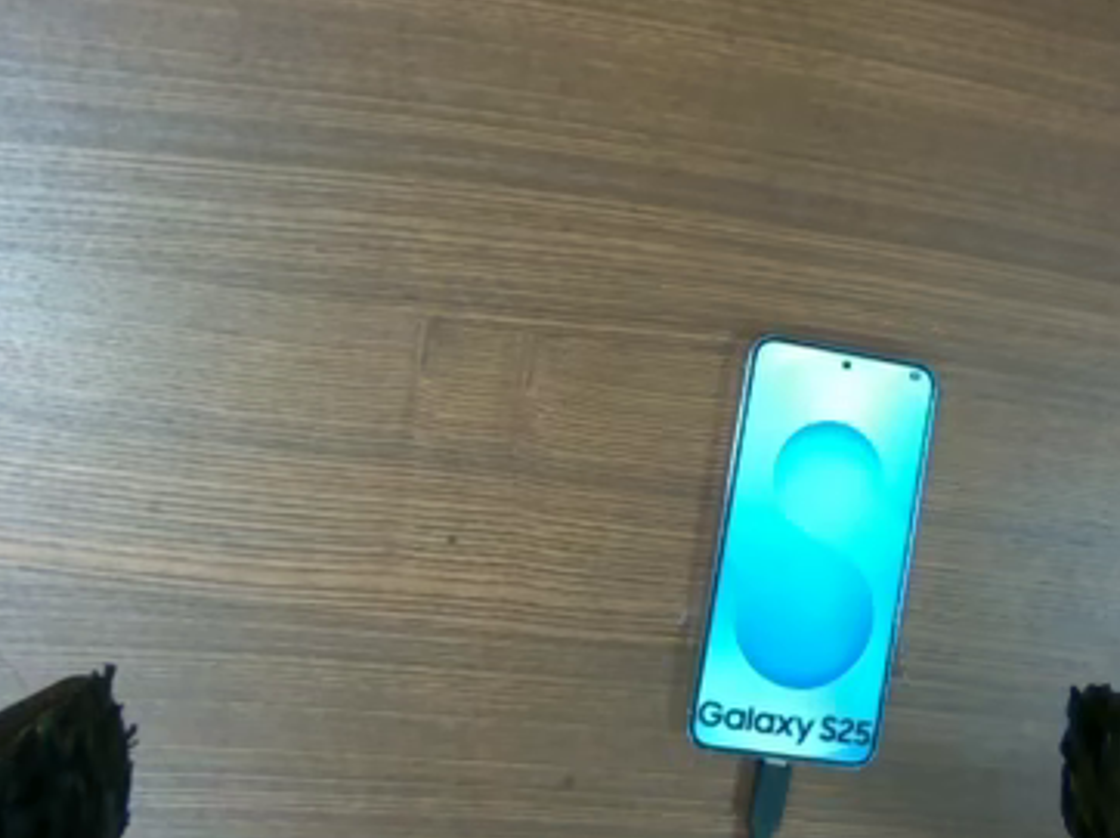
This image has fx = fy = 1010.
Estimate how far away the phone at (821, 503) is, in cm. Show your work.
Physical size ≈ 14.4 cm
Endpoints: (779, 754), (847, 352)
Apparent size = √((847 - 779)² + (754 - 352)²) = 408 px
Depth = focal length · physical size / apparent size = 1010 · 14.4 / 408 = 35.6 cm
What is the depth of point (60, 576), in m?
0.321
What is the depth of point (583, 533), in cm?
35.0
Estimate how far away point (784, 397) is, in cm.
35.4
